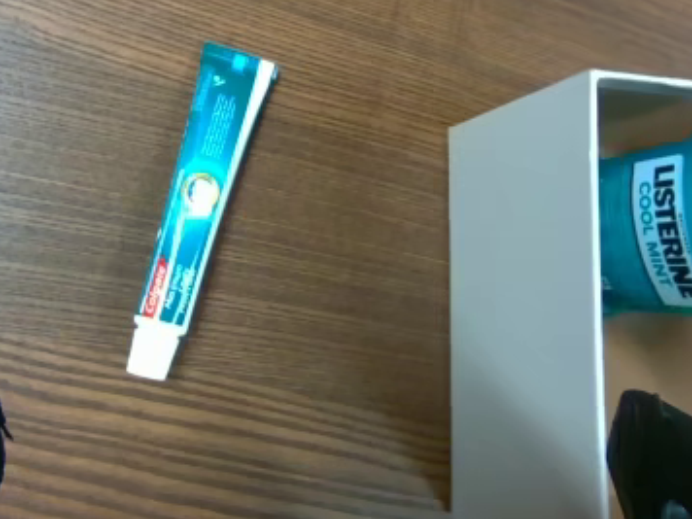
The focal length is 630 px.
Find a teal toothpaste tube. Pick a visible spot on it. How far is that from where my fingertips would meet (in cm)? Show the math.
Where the fingertips would meet: pixel (304, 421), depth ~ 9.5 cm
Teal toothpaste tube: pixel (238, 76), depth ~ 27.6 cm
Ahead = object depth - fingertip depth = 27.6 - 9.5 = 18.1 cm
Right of the fingertips ~ -3.1 cm
Down from the fingertips ~ -8.7 cm
Straight-line distance = sqrt(ahead**2 + right**2 + down**2) = sqrt(18.1**2 + (-3.1)**2 + (-8.7)**2) = 20.3 cm
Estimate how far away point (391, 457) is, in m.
0.286
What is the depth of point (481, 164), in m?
0.275
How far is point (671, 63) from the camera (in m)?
0.359
